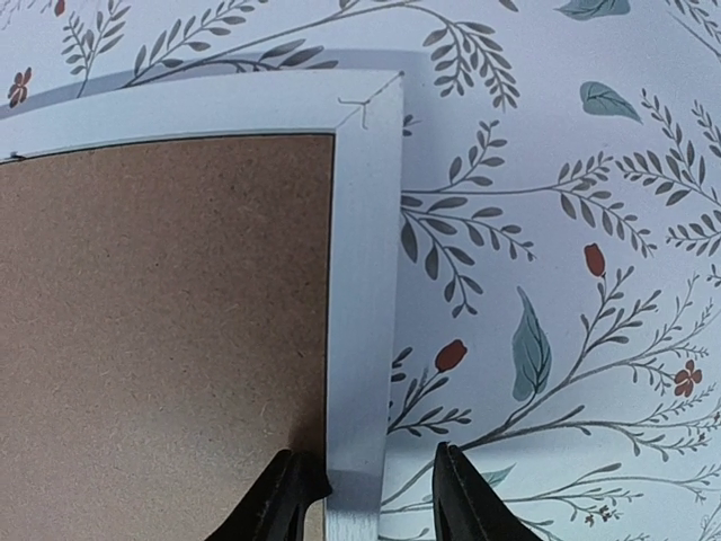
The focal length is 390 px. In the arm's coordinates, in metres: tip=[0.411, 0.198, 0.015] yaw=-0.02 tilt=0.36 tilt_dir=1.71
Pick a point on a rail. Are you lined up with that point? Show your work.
Rail: pixel (363, 283)
Spot straight below the gripper: (367, 465)
Gap right in the image ≈ 0.001 m
Gap up in the image ≈ 0.050 m
Image right, in the arm's axes = (cos(yaw), sin(yaw)) = (cos(-0.02), sin(-0.02)) = (1.000, -0.020)
Image up, in the arm's axes = (-sin(yaw), cos(yaw)) = (0.020, 1.000)
Move = gap right × image right + gap up × image up = 0.001 × (1.000, -0.020) + 0.050 × (0.020, 1.000) = (0.002, 0.050) m
Goal = tip + move = (0.411, 0.198) + (0.002, 0.050) = (0.413, 0.248) m
Distance to move = √(0.002² + 0.050²) = 0.050 m
Lined up (within 0.02 m)? 0.050 ≥ 0.02, so no
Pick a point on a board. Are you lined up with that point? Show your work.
Board: pixel (159, 339)
Spot straight below the gripper: (367, 465)
Gap right in the image ≈ -0.055 m
Gap up in the image ≈ 0.035 m
Image right, in the arm's axes = (cos(yaw), sin(yaw)) = (cos(-0.02), sin(-0.02)) = (1.000, -0.020)
Image up, in the arm's axes = (-sin(yaw), cos(yaw)) = (0.020, 1.000)
Move = gap right × image right + gap up × image up = -0.055 × (1.000, -0.020) + 0.035 × (0.020, 1.000) = (-0.054, 0.036) m
Goal = tip + move = (0.411, 0.198) + (-0.054, 0.036) = (0.357, 0.234) m
Distance to move = √((-0.054)² + 0.036²) = 0.065 m
Lined up (within 0.02 m)? 0.065 ≥ 0.02, so no
